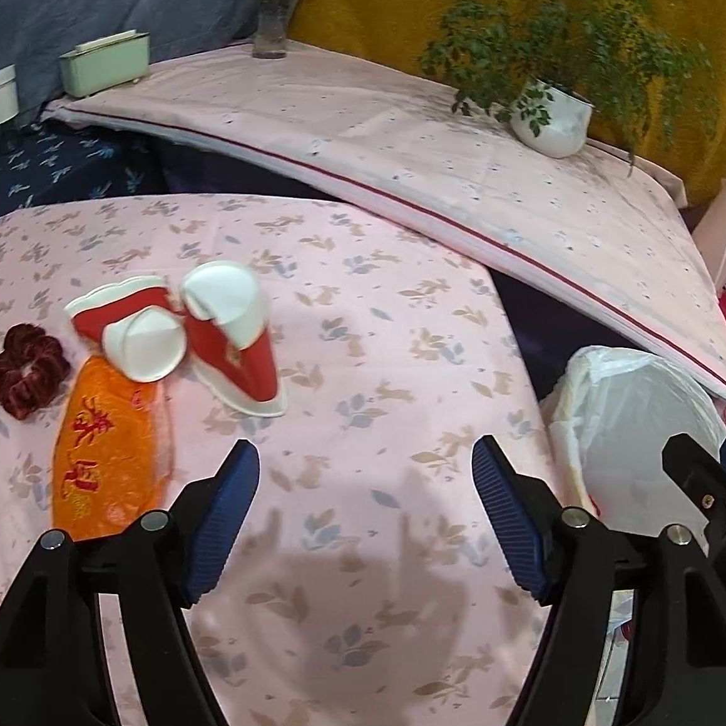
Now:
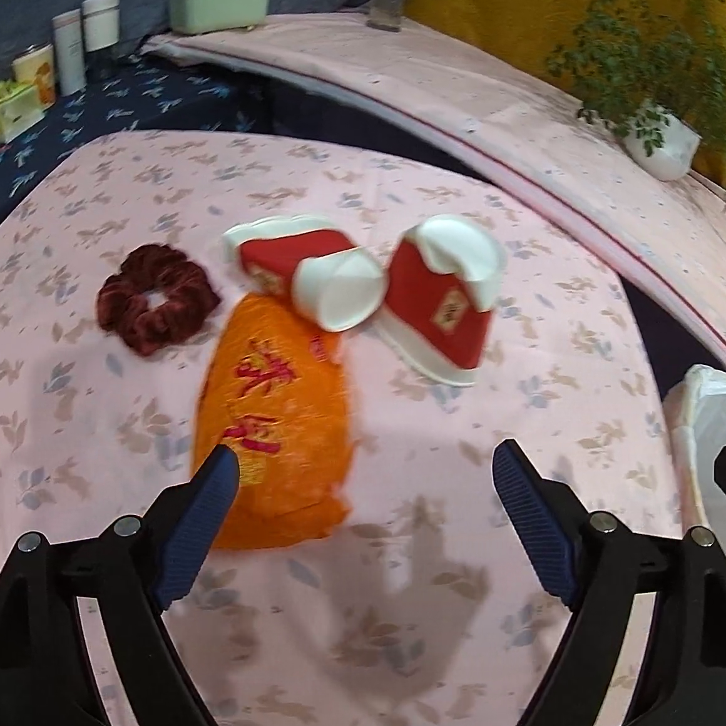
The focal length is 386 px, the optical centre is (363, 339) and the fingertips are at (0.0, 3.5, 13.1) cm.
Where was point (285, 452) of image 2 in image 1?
[101, 488]
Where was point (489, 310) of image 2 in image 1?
[256, 345]
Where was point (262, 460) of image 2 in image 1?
[88, 496]
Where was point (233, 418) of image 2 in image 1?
[70, 464]
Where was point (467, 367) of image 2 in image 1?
[263, 399]
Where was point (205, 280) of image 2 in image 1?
[58, 350]
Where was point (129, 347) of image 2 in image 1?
[9, 414]
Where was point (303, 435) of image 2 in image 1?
[113, 474]
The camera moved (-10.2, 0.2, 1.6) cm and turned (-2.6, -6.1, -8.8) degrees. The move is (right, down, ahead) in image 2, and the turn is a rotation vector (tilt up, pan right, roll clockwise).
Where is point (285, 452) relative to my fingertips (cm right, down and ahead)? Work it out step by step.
Same point in image 1: (101, 488)
Lens distortion: too large to triangulate
Estimated depth ≈ 17.0 cm
Right of the camera ≈ -3.6 cm
Down from the camera ≈ 5.2 cm
Offset = (right, down, depth) - fingertips = (-3.6, 5.2, 17.0) - (0.0, 3.5, 13.1) = (-3.6, 1.7, 3.9) cm
Between the fingers? no
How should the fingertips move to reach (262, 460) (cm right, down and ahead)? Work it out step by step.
Same point in image 1: (88, 496)
Lens distortion: too large to triangulate
Estimated depth ≈ 16.7 cm
Right of the camera ≈ -4.6 cm
Down from the camera ≈ 5.5 cm
Offset = (right, down, depth) - fingertips = (-4.6, 5.5, 16.7) - (0.0, 3.5, 13.1) = (-4.6, 2.0, 3.6) cm
Between the fingers? no
